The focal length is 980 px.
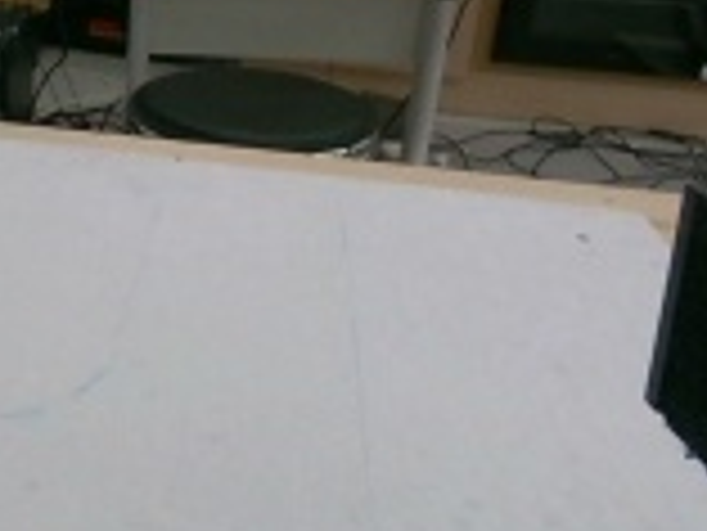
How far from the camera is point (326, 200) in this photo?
40.2cm

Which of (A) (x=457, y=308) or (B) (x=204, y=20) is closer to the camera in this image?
(A) (x=457, y=308)

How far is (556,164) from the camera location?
2.510 metres

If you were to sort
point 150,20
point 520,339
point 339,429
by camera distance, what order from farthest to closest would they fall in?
point 150,20 → point 520,339 → point 339,429

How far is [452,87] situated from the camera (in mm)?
2682

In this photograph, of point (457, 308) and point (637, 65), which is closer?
point (457, 308)

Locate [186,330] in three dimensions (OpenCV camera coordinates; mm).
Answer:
(-51, 20, 297)

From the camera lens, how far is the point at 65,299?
0.988ft

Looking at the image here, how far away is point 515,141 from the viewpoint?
260.5cm

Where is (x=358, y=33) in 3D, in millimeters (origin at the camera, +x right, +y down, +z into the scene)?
(4, -471, 2013)

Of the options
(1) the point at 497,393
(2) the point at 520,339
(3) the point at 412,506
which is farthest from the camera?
(2) the point at 520,339

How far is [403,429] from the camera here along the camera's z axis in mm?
272

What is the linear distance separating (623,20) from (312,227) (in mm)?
2480

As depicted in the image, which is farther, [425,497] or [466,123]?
[466,123]

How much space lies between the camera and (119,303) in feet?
1.000

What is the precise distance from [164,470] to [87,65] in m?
2.612

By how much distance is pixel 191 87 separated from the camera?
1.276 m

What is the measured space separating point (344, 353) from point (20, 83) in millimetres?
1686

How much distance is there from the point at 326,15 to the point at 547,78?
2.937 feet

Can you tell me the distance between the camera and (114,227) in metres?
0.352

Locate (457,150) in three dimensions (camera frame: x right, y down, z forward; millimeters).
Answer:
(237, -283, 2490)

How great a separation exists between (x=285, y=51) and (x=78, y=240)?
5.614ft

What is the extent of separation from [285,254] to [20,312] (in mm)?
102
